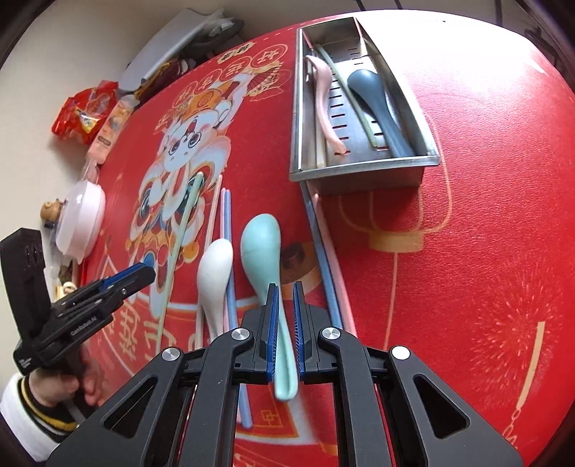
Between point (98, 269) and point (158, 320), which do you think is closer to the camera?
point (158, 320)

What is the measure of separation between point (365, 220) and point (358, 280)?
0.142 feet

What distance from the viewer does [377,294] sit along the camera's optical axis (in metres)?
0.135

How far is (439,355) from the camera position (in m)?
0.103

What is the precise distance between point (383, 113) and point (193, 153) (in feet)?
0.803

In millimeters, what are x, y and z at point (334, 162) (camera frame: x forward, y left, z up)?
(175, -42, 64)

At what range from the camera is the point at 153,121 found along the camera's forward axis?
16.56 inches

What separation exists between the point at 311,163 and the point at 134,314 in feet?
0.970

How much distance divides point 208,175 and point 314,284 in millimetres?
178

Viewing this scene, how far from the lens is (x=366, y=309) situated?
0.136 meters

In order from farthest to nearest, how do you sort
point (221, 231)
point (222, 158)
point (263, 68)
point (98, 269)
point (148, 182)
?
point (98, 269) > point (148, 182) > point (263, 68) > point (222, 158) > point (221, 231)

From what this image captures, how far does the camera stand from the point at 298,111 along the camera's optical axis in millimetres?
156

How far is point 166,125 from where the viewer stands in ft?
1.201

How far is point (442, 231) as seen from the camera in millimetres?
124

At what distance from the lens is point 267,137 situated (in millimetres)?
219

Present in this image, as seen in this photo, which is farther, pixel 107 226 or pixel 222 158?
pixel 107 226

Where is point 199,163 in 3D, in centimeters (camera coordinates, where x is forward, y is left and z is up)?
(26.0, 10.8, 9.6)
